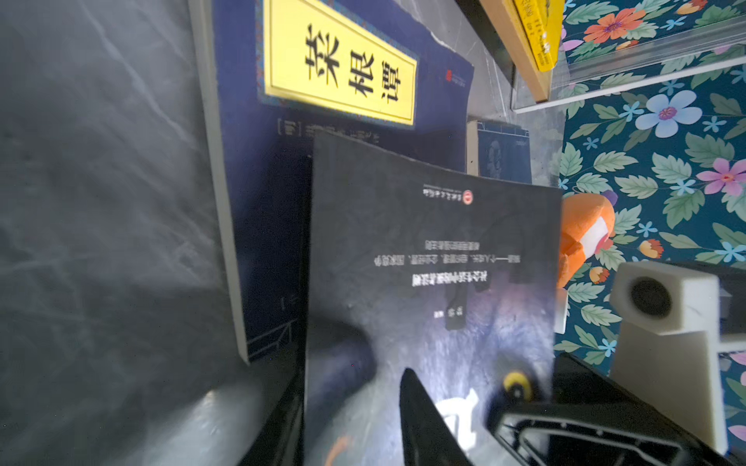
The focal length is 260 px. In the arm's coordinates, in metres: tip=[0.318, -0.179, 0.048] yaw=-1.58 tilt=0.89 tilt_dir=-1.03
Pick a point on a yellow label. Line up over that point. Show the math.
Yellow label: pixel (330, 66)
Going straight down, the gripper lands at: (355, 386)
Error right in the image ≈ -0.001 m
Error up in the image ≈ 0.109 m
Image right, in the arm's axes = (cos(yaw), sin(yaw)) = (cos(-1.58), sin(-1.58)) = (-0.009, -1.000)
Image up, in the arm's axes = (-sin(yaw), cos(yaw)) = (1.000, -0.009)
Move = error right × image right + error up × image up = -0.001 × (-0.009, -1.000) + 0.109 × (1.000, -0.009) = (0.109, 0.000) m
New position = tip + move = (0.318, -0.179) + (0.109, 0.000) = (0.427, -0.179) m
Length of the move = √(0.109² + 0.000²) = 0.109 m
Lined up already (within 0.02 m)? 0.109 ≥ 0.02, so no
